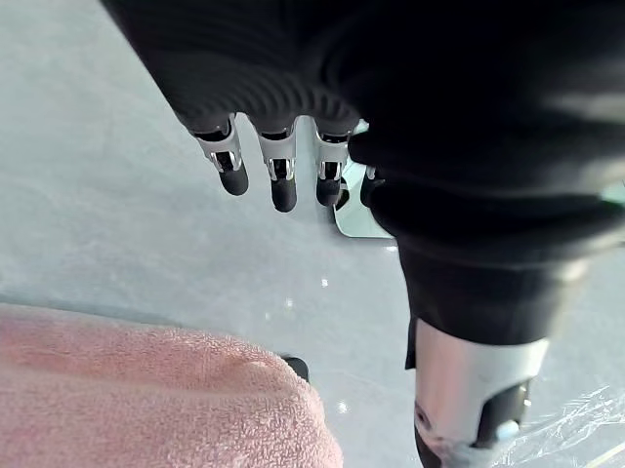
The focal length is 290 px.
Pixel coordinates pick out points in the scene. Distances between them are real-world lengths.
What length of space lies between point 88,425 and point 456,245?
184 millimetres

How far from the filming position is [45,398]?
5.57 inches

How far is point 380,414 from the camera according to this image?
194 millimetres

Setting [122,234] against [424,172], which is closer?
[424,172]

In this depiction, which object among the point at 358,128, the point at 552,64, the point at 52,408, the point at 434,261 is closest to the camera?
the point at 552,64

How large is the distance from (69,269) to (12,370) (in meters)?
0.053

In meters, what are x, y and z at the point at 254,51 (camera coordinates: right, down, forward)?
(-0.014, -0.042, 0.063)

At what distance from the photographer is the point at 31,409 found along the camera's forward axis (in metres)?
0.138

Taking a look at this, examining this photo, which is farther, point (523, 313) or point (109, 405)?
point (109, 405)

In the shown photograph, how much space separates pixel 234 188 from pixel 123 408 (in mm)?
126

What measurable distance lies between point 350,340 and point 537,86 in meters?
0.186

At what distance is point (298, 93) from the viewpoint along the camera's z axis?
0.074 m

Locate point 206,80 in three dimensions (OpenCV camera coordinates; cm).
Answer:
(-3.0, -4.3, 7.7)

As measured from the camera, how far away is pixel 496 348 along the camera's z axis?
2.43 inches

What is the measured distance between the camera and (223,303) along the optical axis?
192mm

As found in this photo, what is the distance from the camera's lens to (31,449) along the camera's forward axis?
0.433ft

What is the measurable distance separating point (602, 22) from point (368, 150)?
0.037 metres

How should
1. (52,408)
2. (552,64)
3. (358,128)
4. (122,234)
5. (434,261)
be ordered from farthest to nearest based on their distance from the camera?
(122,234), (52,408), (358,128), (434,261), (552,64)

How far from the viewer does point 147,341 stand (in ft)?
0.543

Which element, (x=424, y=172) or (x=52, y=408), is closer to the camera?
(x=424, y=172)

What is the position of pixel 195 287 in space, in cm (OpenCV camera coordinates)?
(-8.0, 2.6, 18.8)

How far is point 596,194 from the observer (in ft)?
0.156
